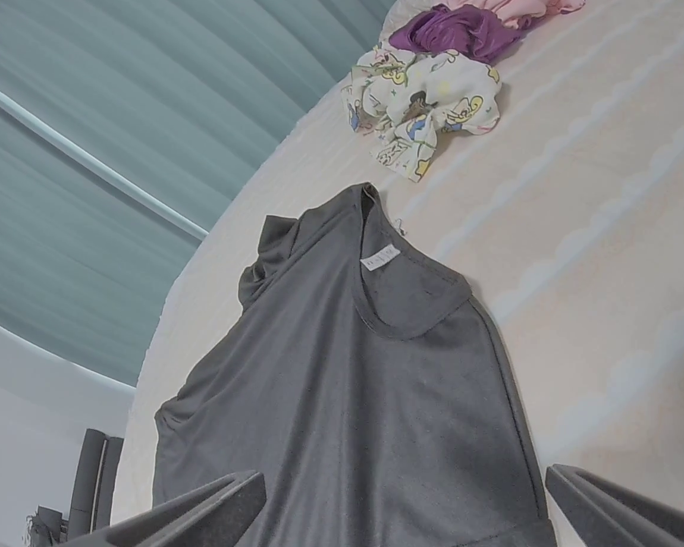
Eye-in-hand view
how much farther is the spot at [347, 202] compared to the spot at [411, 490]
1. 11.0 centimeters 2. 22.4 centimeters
2
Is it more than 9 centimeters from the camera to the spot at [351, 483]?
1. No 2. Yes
2
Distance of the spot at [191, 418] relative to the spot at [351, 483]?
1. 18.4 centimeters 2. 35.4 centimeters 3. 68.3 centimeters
2
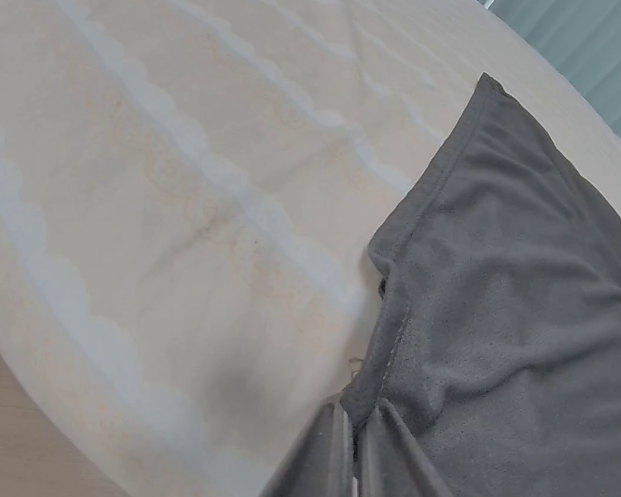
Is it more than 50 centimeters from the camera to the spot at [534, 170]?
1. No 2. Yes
1
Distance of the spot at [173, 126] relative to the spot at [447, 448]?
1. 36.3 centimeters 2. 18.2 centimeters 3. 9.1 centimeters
2
